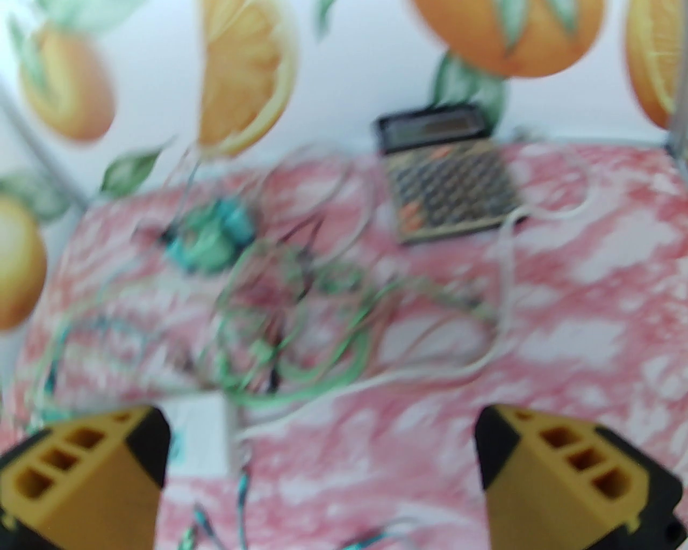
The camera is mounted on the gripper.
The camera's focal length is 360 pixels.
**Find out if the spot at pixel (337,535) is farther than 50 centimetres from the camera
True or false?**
False

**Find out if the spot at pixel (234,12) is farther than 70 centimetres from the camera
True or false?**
False

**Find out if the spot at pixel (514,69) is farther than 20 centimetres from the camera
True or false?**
True

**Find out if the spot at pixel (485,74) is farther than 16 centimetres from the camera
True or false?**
True

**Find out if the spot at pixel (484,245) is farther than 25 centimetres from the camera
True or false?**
True

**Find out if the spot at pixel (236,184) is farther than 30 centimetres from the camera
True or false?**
True

